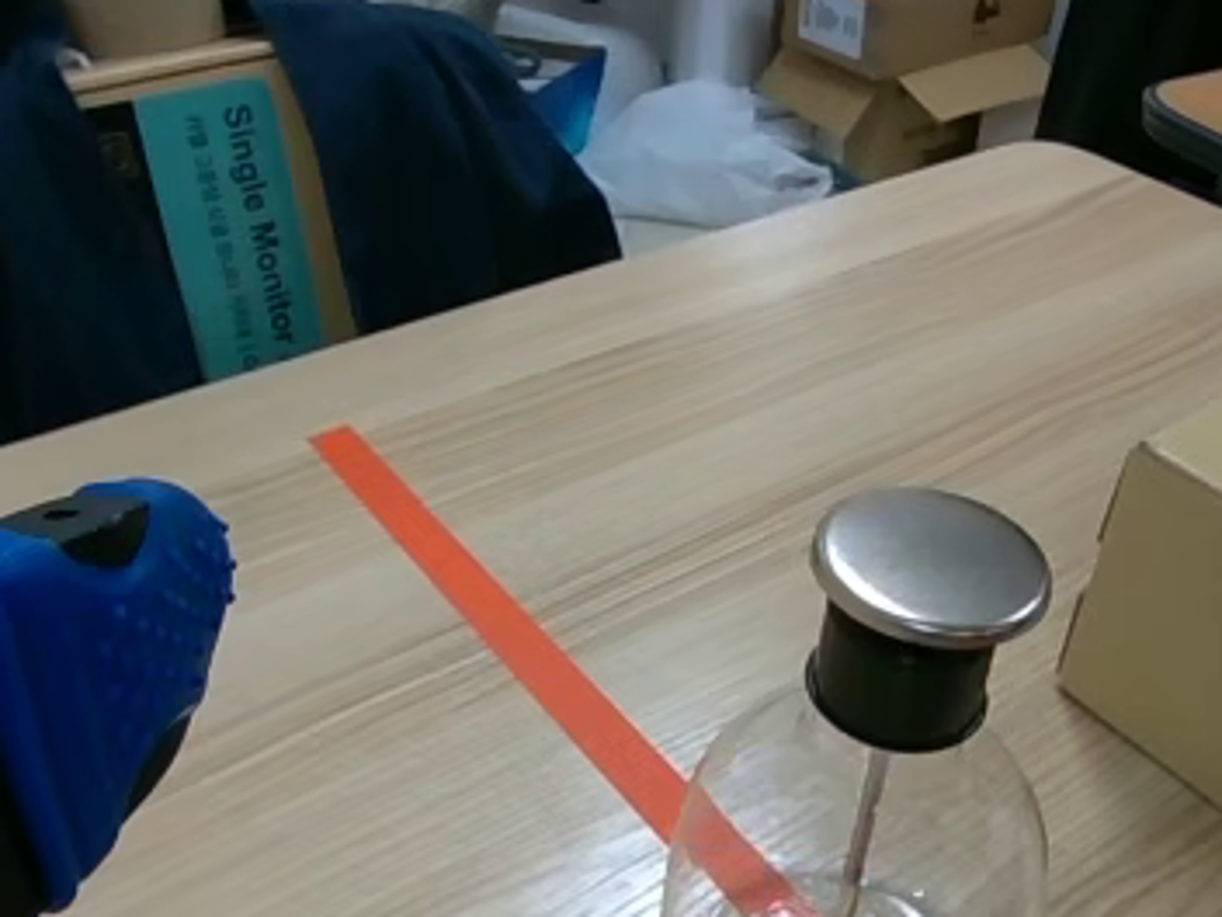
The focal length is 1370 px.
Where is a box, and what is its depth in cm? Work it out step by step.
Position in the image: (203, 126)
Endpoints: (158, 228), (314, 160)
Apparent size = √((314 - 158)² + (228 - 160)²) = 170 px
Physical size ≈ 7.9 cm
Depth = focal length × physical size / apparent size = 1370 × 7.9 / 170 = 63.7 cm
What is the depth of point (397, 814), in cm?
40.9
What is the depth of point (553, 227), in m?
0.775
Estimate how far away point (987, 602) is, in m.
0.268
